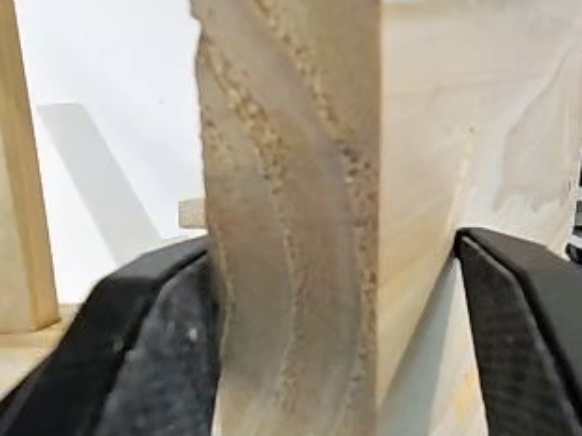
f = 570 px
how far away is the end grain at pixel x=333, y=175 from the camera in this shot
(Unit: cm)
8 cm
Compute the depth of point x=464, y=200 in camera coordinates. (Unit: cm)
11 cm
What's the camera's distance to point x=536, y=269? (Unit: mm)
79 mm
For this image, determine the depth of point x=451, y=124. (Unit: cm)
9 cm
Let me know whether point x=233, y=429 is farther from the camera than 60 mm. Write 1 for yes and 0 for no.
1
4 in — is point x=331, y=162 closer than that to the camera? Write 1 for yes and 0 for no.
1
